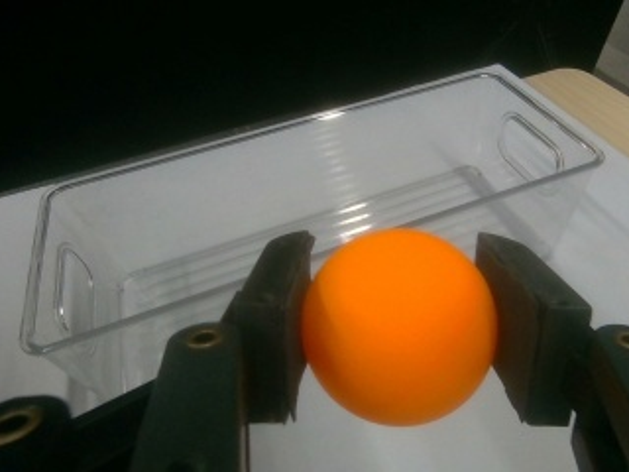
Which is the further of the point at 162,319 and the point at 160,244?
the point at 160,244

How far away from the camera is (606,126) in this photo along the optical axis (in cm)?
34.7

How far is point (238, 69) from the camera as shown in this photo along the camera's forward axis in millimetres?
1046

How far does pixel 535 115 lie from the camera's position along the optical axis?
0.753ft

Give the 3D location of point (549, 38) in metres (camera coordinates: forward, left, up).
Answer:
(1.173, -0.680, 0.573)

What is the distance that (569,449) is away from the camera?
175 millimetres

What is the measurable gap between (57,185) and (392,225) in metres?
0.183

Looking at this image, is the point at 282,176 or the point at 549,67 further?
the point at 549,67

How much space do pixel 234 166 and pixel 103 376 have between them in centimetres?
12.1

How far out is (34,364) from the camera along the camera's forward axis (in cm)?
23.7

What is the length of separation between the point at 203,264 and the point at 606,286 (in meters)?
0.236

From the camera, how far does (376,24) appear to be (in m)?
1.078

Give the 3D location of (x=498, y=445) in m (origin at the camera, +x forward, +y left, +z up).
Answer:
(0.181, -0.081, -0.093)

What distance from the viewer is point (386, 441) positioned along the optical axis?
188 mm

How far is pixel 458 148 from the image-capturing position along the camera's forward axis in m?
0.287

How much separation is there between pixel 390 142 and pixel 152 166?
0.453 feet

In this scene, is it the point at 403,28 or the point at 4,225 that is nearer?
the point at 4,225
